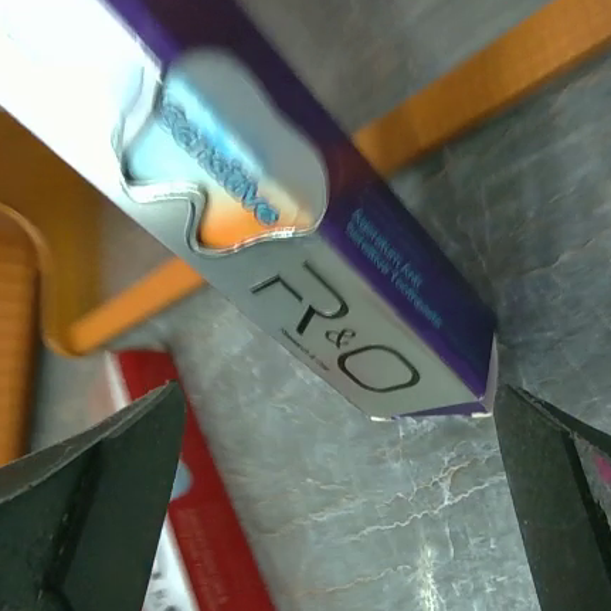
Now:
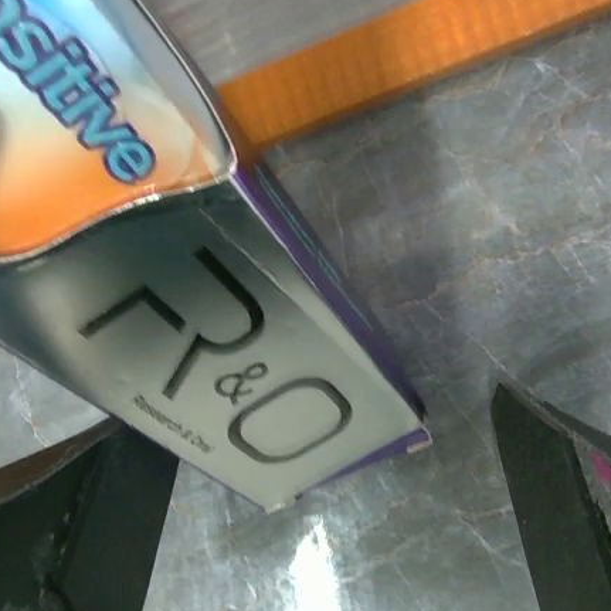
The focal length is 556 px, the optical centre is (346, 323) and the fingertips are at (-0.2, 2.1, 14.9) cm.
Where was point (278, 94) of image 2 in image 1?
[436, 106]
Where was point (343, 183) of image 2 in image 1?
[490, 172]
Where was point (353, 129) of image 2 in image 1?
[501, 125]
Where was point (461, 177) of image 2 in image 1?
[588, 158]
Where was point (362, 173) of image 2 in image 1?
[505, 162]
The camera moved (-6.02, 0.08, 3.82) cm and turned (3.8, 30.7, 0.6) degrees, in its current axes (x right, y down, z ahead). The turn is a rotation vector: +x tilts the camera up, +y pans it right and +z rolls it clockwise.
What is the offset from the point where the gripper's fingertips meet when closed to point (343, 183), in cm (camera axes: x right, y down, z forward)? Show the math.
Same point in image 1: (490, 172)
Lens distortion: small
With the camera's turn undone = (490, 172) rotated by (-3.8, -30.7, -0.6) degrees = (183, 211)
Disparity in x = 183 - 343 = -160 px
Pixels from centre = 183 - 346 = -163 px
Depth = (focal length * move right - pixels from centre * move ahead) / disparity = (556 * (-6.02) - (-163) * 3.82) / (-160) = (-3347.12 - (-622.66)) / (-160) = -2724.46 / (-160) = 17.0 cm
Right of the camera = (x - centre x) * depth / focal length = (343 - 346) * 17.0 / 556 = -0.1 cm
Down from the camera = (y - centre y) * depth / focal length = (183 - 323) * 17.0 / 556 = -4.3 cm
Offset = (right, down, depth) - fingertips = (-0.1, -4.3, 17.0) - (-0.2, 2.1, 14.9) = (0.1, -6.4, 2.1) cm
Would closing now pinch that exact spot? no
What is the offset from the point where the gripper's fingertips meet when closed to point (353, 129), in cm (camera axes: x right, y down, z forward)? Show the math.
Same point in image 1: (501, 125)
Lens distortion: small
With the camera's turn undone = (501, 125) rotated by (-3.8, -30.7, -0.6) degrees = (194, 167)
Disparity in x = 194 - 353 = -159 px
Pixels from centre = 194 - 346 = -152 px
Depth = (focal length * move right - pixels from centre * move ahead) / disparity = (556 * (-6.02) - (-152) * 3.82) / (-159) = (-3347.12 - (-580.64)) / (-159) = -2766.48 / (-159) = 17.4 cm
Right of the camera = (x - centre x) * depth / focal length = (353 - 346) * 17.4 / 556 = 0.2 cm
Down from the camera = (y - centre y) * depth / focal length = (129 - 323) * 17.4 / 556 = -6.1 cm
Offset = (right, down, depth) - fingertips = (0.2, -6.1, 17.4) - (-0.2, 2.1, 14.9) = (0.4, -8.2, 2.5) cm
Would closing now pinch that exact spot? no
